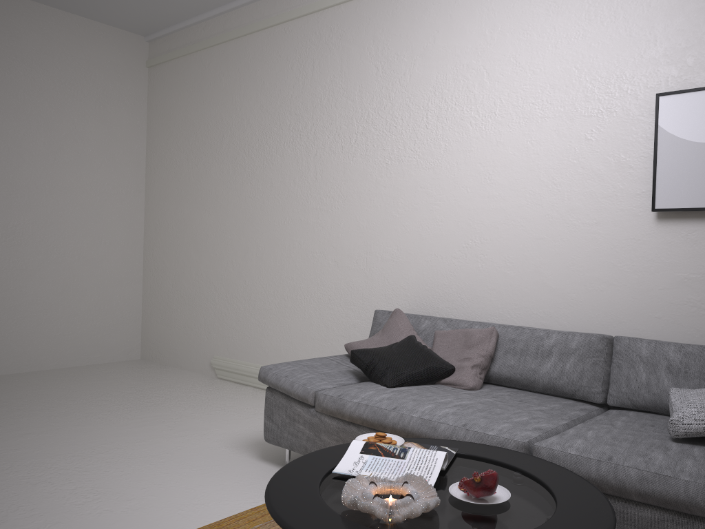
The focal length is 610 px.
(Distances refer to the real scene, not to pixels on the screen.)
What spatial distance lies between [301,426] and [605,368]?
4.83 feet

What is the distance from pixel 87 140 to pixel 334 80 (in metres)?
2.67

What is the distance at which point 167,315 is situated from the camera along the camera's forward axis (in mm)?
5828

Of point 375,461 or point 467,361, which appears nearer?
point 375,461

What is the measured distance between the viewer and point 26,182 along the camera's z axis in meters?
5.27

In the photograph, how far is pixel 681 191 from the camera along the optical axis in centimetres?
290

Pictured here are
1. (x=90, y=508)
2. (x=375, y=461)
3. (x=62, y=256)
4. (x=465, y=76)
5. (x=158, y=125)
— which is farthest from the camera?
(x=158, y=125)

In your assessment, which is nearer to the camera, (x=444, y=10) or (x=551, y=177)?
(x=551, y=177)

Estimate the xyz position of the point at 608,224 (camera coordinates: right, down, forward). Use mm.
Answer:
(1206, -213, 3178)

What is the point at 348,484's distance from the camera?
1612 millimetres

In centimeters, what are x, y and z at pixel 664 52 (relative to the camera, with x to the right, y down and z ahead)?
(142, -105, 301)

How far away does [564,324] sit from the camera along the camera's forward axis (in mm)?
3326

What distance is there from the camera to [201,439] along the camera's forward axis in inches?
140

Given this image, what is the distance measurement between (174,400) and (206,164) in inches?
84.0

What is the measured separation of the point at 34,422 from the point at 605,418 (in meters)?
3.34

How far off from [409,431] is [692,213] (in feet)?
5.63

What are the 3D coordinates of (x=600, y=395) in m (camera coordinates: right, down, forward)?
(1.04, 0.60, 2.83)

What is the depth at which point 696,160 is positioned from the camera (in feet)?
9.37

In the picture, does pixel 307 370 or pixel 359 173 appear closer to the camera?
pixel 307 370

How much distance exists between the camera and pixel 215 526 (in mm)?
2403

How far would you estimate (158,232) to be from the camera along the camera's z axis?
19.5ft

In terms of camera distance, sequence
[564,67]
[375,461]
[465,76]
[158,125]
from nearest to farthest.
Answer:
1. [375,461]
2. [564,67]
3. [465,76]
4. [158,125]

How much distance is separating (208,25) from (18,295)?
2.88m
